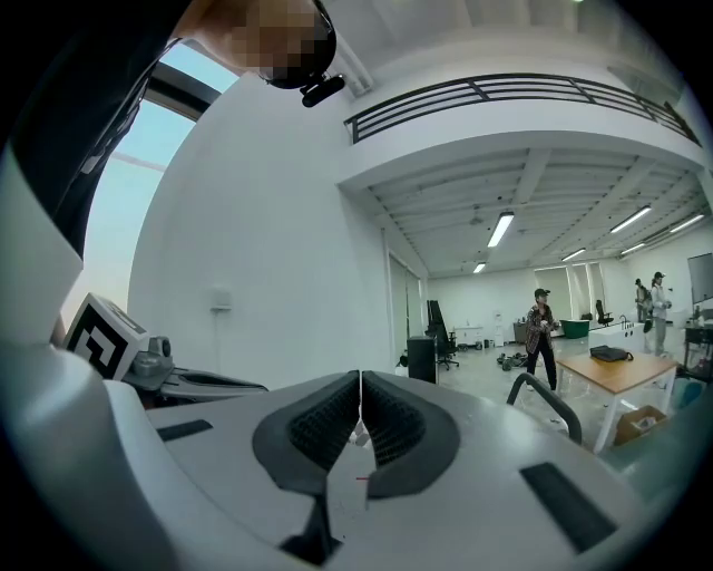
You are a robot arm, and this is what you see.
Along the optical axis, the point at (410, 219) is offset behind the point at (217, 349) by 2.04 metres.
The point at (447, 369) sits 3.66 metres from the camera.
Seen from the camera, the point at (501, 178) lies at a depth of 1.48 metres.
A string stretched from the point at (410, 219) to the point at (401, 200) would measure 0.55 metres.
